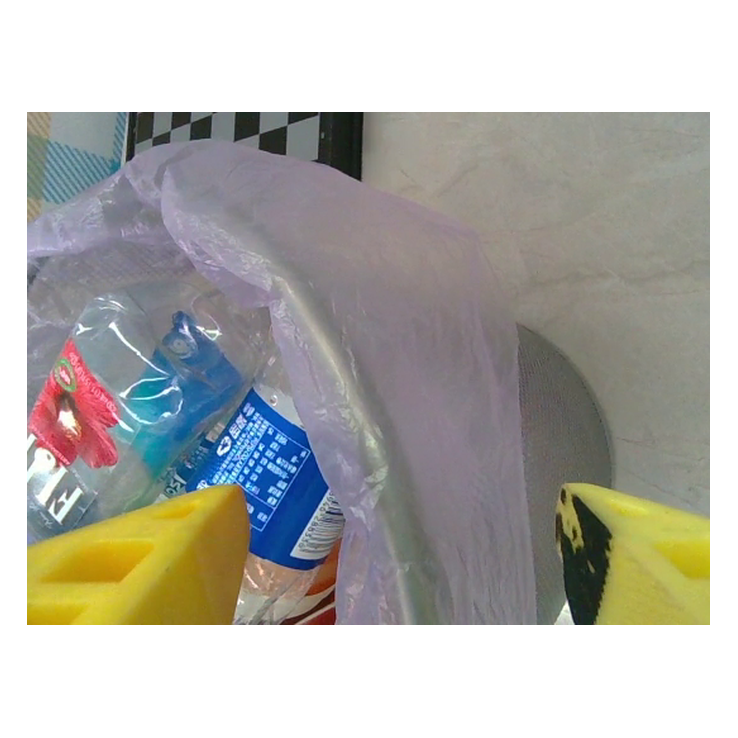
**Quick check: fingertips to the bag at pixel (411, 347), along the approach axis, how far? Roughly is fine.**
3 centimeters

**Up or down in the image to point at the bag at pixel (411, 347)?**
up

